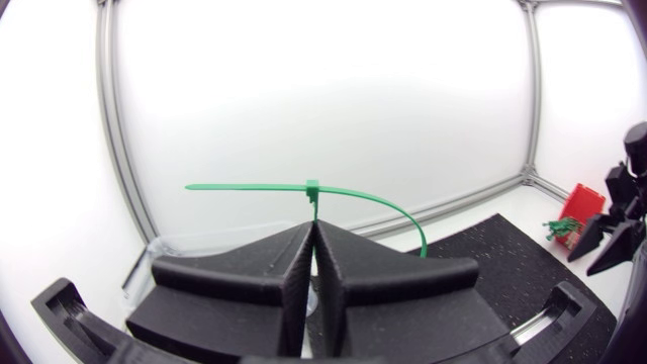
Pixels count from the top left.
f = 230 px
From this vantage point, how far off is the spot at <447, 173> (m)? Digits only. 0.593
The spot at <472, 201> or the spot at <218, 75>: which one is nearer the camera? spot at <218, 75>
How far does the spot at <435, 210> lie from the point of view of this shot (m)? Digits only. 0.583
